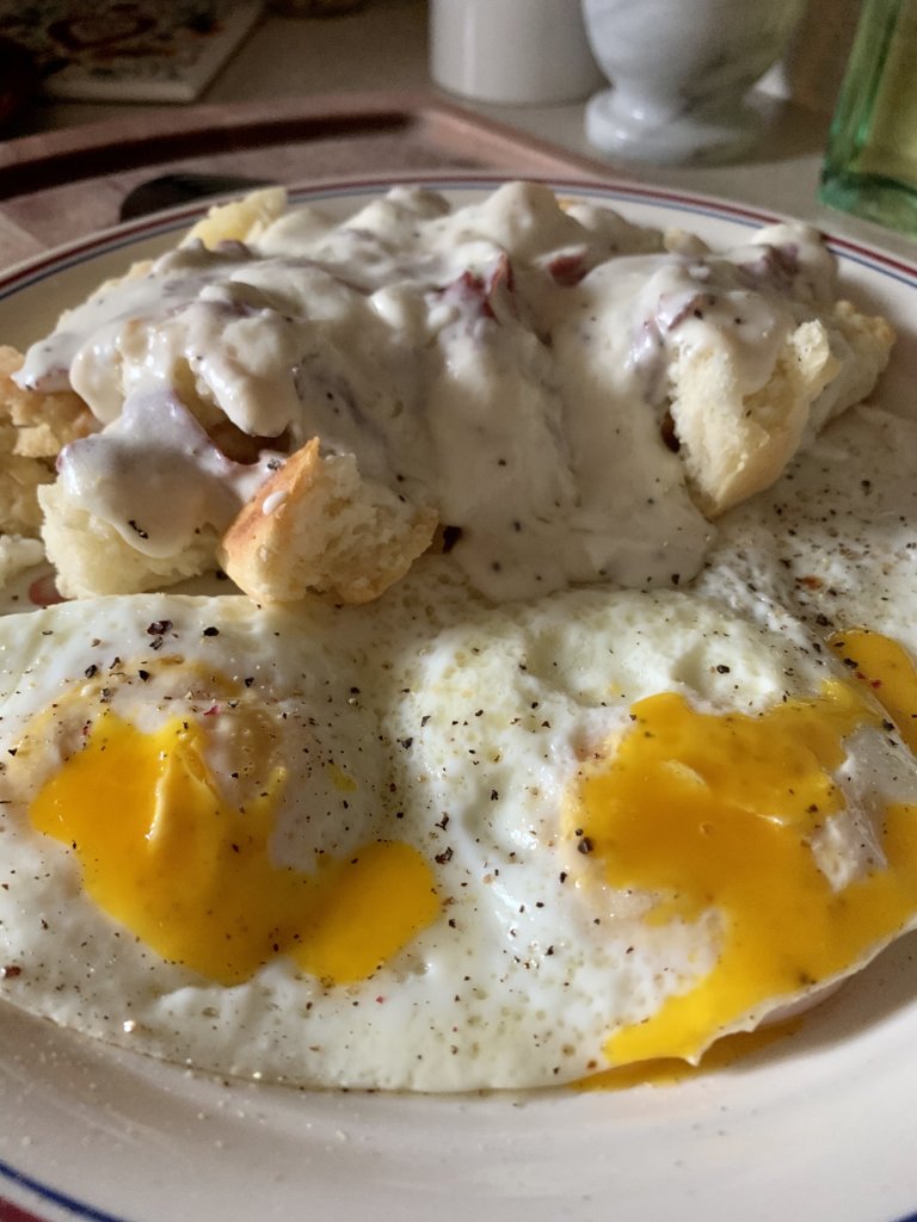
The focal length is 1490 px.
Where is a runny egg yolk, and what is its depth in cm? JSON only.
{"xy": [220, 863], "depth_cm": 22.6}
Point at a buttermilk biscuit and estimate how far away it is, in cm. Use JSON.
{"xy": [774, 409], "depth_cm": 28.5}
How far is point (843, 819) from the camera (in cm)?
22.9
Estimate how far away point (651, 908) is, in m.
0.22
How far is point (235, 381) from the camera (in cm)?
25.6
